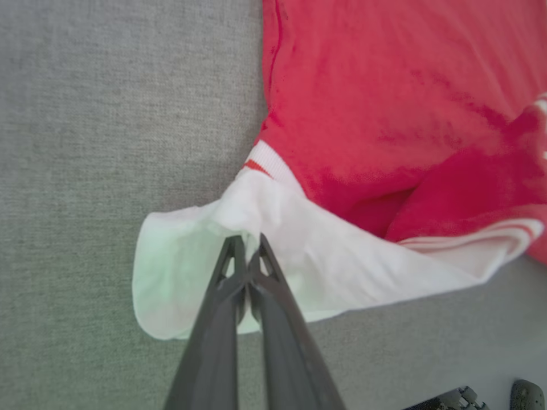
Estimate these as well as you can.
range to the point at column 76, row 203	10 cm
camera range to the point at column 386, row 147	16 cm
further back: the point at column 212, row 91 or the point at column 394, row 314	The point at column 394, row 314
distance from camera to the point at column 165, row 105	12 cm
